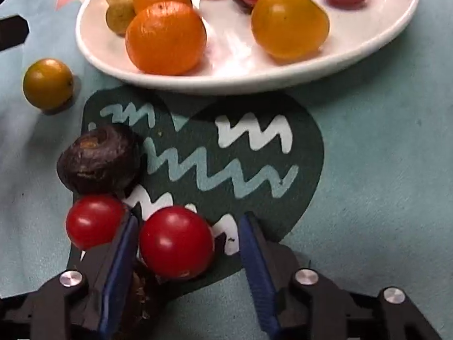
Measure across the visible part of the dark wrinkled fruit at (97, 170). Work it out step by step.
Physical size ~ 4.4 cm
Edge pixels: (74, 194), (135, 132)
Apparent size = sqrt((135 - 74)**2 + (194 - 132)**2) = 87 px
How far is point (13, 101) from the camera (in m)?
0.237
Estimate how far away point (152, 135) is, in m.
0.168
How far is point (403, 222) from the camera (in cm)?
10.1
